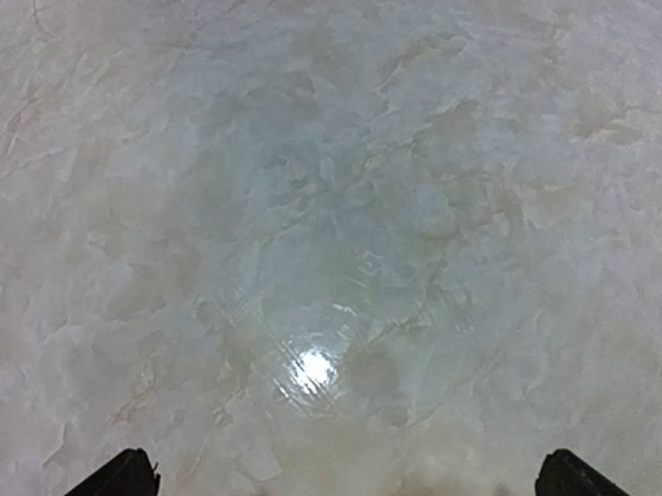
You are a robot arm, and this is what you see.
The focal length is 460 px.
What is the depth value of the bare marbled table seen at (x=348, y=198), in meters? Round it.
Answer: around 0.23 m
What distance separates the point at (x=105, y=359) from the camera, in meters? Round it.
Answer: around 0.20 m
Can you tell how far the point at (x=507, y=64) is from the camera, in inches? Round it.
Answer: around 10 in
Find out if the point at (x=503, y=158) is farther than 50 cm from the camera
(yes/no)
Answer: no
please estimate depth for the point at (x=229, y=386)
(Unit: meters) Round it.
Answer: around 0.19 m
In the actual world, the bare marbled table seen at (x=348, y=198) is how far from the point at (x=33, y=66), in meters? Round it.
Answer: around 0.28 m
